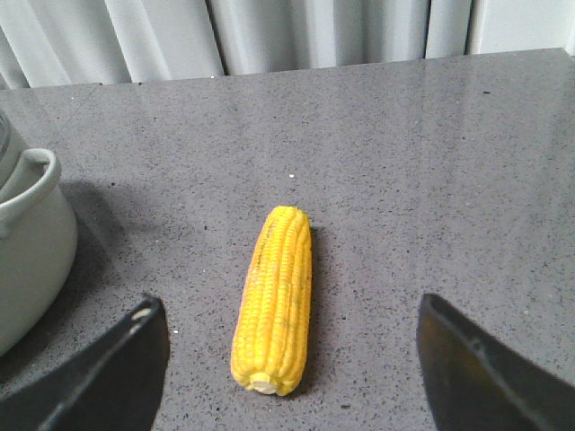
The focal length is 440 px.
Seen from the camera, the corn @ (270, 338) lies at a depth of 11.1 inches.
To line the gripper up with the corn, it should move 0.5 inches left and 4.2 inches down.
The lateral move that lines the hand up with the pot @ (39, 231) is 7.6 inches left.
Only counting the approach direction, the pot @ (39, 231) is forward of the fingertip plane by 8.7 inches.
